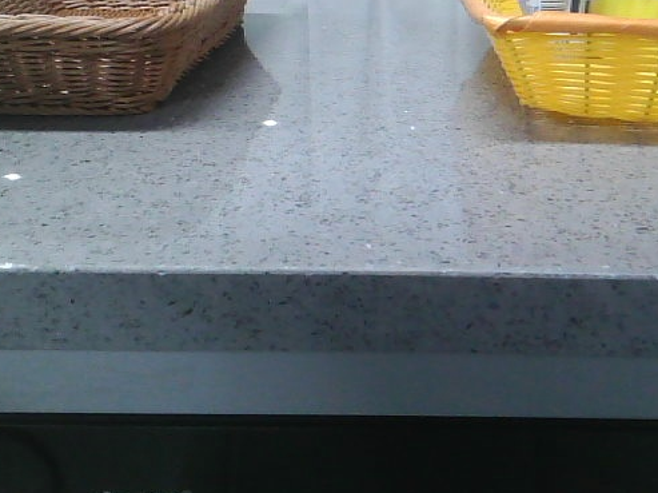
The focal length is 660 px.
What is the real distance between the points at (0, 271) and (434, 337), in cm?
17.1
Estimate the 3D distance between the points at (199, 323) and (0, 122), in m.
0.231
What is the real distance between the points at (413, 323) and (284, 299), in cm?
5.1
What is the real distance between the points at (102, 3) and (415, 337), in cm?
55.2
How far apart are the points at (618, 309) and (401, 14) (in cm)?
65.4
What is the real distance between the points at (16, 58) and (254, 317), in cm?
22.5
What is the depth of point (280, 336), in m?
0.263
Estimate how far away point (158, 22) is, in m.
0.360
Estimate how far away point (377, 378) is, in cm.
29.6
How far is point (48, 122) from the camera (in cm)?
40.2
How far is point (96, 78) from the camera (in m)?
0.382
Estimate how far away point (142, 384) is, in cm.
29.9
